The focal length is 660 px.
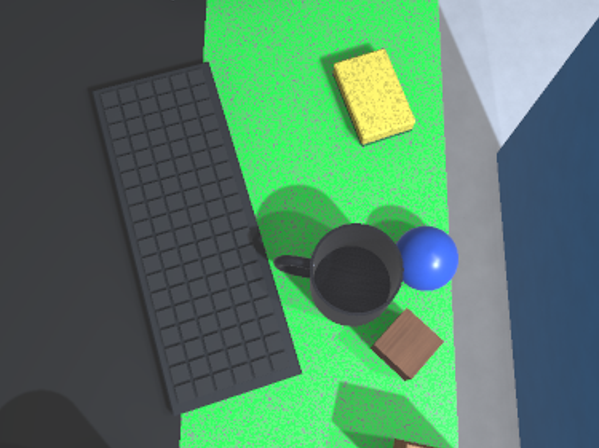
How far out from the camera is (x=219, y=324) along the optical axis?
67.3cm

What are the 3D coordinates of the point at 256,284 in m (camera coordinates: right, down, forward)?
(-0.043, 0.062, 0.679)

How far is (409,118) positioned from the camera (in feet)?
2.340

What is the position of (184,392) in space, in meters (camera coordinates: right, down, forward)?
(-0.110, 0.163, 0.654)

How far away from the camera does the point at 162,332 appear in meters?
0.669

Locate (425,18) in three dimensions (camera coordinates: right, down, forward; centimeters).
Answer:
(15.0, -24.5, 77.5)

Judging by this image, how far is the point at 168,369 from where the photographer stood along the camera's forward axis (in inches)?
26.10

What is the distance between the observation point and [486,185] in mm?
1694

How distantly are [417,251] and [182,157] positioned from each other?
26.9cm

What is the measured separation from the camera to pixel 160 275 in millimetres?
684

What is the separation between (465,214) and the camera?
1.675 meters

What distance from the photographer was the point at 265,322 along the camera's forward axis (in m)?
0.669

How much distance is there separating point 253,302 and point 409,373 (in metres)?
0.173

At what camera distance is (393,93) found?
0.721m
